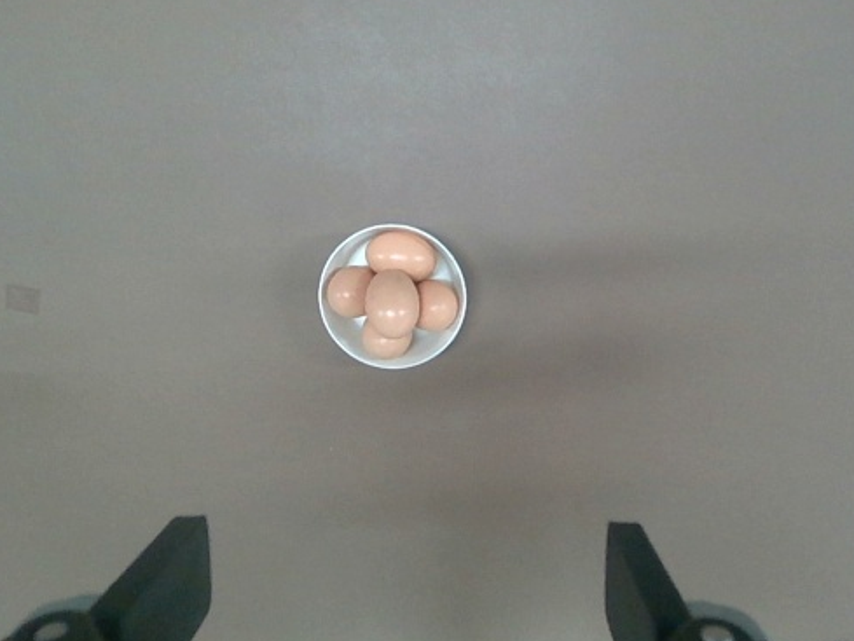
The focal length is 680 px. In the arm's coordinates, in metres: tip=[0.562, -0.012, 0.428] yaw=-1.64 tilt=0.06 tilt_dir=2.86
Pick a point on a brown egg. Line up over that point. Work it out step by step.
Brown egg: at (406, 252)
Where the gripper would land: (446, 274)
Gap right in the picture ≈ -0.031 m
Gap up in the picture ≈ 0.023 m
Picture right, in the arm's axes = (cos(yaw), sin(yaw)) = (cos(-1.64), sin(-1.64)) = (-0.069, -0.998)
Picture up, in the arm's axes = (-sin(yaw), cos(yaw)) = (0.998, -0.069)
Move = gap right · picture right + gap up · picture up = -0.031 · (-0.069, -0.998) + 0.023 · (0.998, -0.069) = (0.025, 0.029) m
Goal = tip + move = (0.562, -0.012) + (0.025, 0.029) = (0.587, 0.017) m
Distance to move = √(0.025² + 0.029²) = 0.038 m
Lined up to begin with (within 0.02 m)? 0.038 ≥ 0.02, so no
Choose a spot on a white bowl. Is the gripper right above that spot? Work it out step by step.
White bowl: at (343, 330)
Where the gripper would land: (446, 274)
Gap right in the picture ≈ -0.085 m
Gap up in the picture ≈ -0.042 m
Picture right, in the arm's axes = (cos(yaw), sin(yaw)) = (cos(-1.64), sin(-1.64)) = (-0.069, -0.998)
Picture up, in the arm's axes = (-sin(yaw), cos(yaw)) = (0.998, -0.069)
Move = gap right · picture right + gap up · picture up = -0.085 · (-0.069, -0.998) + (-0.042) · (0.998, -0.069) = (-0.036, 0.088) m
Goal = tip + move = (0.562, -0.012) + (-0.036, 0.088) = (0.526, 0.076) m
Distance to move = √((-0.036)² + 0.088²) = 0.095 m
Lined up (within 0.02 m)? 0.095 ≥ 0.02, so no
